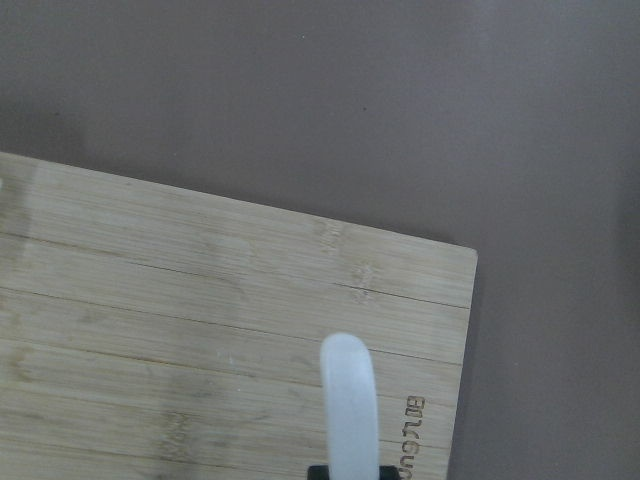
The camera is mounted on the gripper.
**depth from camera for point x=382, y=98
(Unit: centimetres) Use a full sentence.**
The estimated depth of point x=382, y=98 from the camera is 27.5 centimetres.

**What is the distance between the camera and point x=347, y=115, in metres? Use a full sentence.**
Point x=347, y=115 lies at roughly 0.270 metres from the camera.

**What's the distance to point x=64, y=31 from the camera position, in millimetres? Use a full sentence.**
Point x=64, y=31 is at a depth of 246 millimetres.

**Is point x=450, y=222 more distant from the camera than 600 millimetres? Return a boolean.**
false

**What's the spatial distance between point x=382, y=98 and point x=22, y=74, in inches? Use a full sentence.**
In the real scene, point x=382, y=98 and point x=22, y=74 are separated by 7.7 inches, point to point.

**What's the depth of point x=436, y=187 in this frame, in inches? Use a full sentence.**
Seen from the camera, point x=436, y=187 lies at a depth of 10.9 inches.

